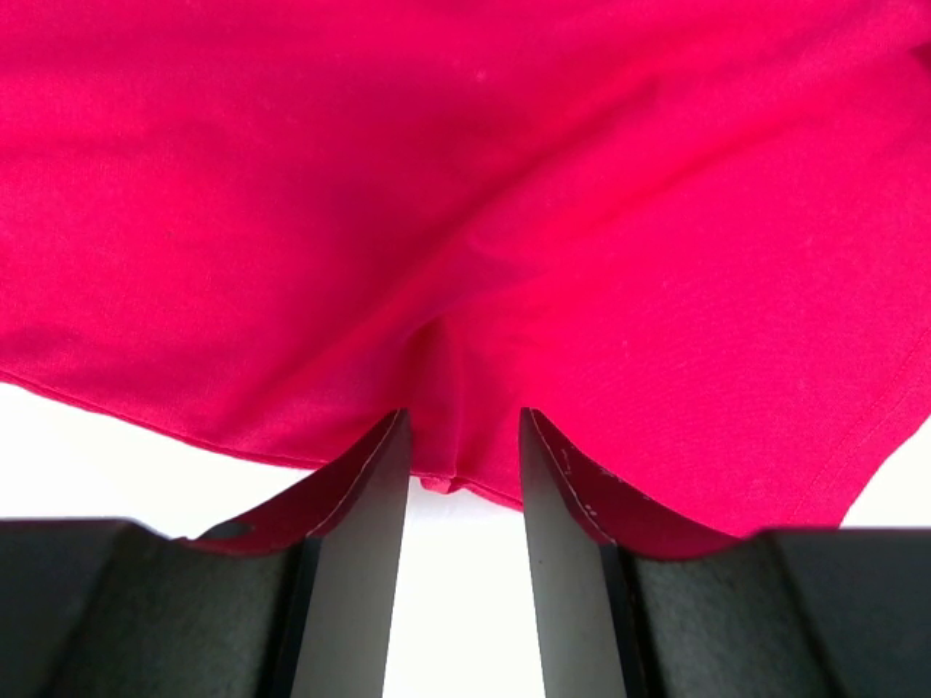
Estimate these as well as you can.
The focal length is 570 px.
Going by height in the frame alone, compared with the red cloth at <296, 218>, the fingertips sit lower.
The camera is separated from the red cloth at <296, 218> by 6.1in.
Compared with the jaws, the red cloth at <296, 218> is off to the left.
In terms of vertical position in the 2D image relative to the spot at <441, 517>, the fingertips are further up.
